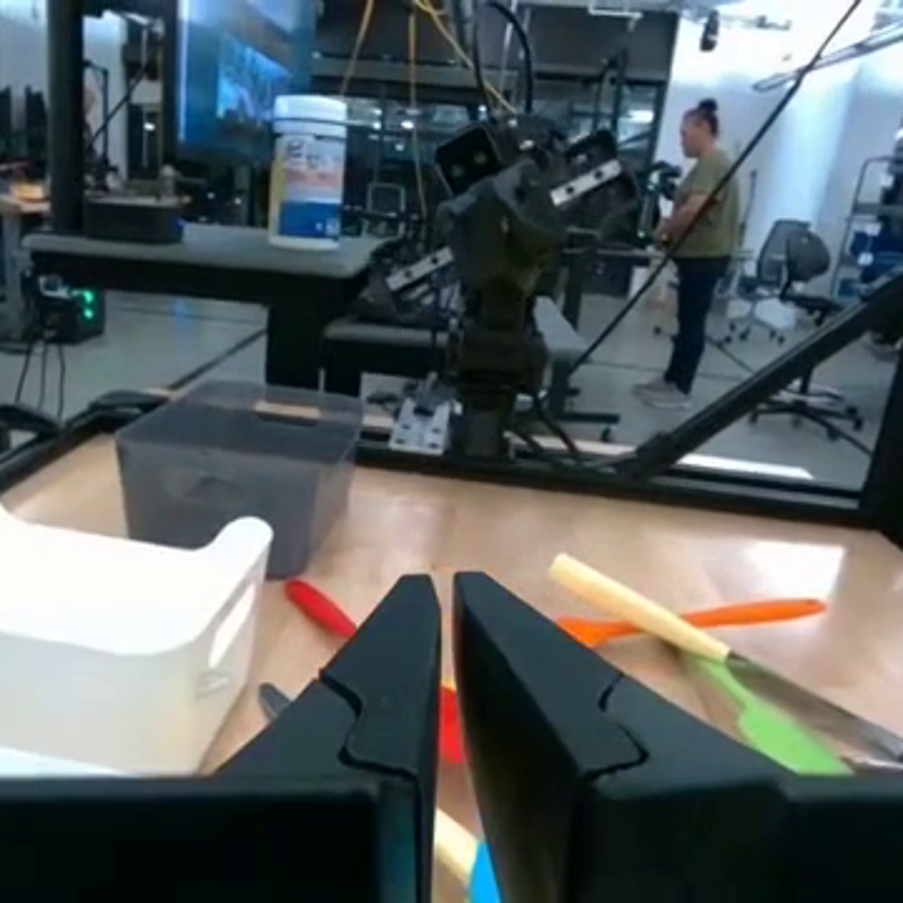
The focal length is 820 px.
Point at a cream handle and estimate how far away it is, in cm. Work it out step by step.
Position in the image: (570, 573)
Opposite edges: (552, 564), (726, 658)
Apparent span = sqrt((726 - 552)**2 + (658 - 564)**2) = 198 px
Physical span ~ 11.1 cm
Depth = focal length * physical span / apparent span = 820 * 11.1 / 198 = 46.0 cm
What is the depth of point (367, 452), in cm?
75.9
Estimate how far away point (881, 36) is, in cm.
418.5
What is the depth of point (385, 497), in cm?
68.7
